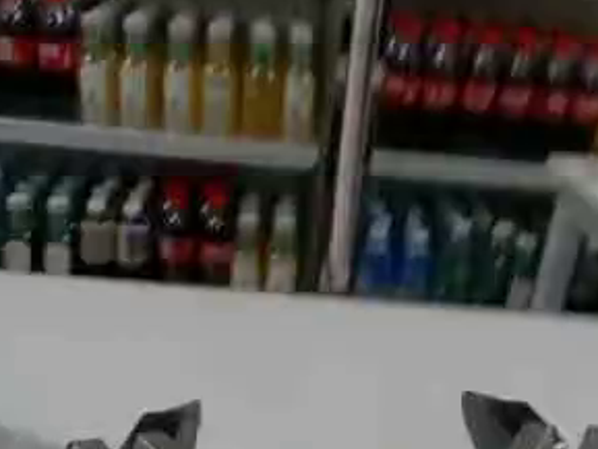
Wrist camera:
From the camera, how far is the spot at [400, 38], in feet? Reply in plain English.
I'd estimate 4.1 feet.
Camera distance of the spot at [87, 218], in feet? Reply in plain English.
Depth: 4.3 feet.
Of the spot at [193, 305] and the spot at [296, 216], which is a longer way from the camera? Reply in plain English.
The more distant is the spot at [296, 216].
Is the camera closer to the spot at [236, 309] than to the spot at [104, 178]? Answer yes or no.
Yes
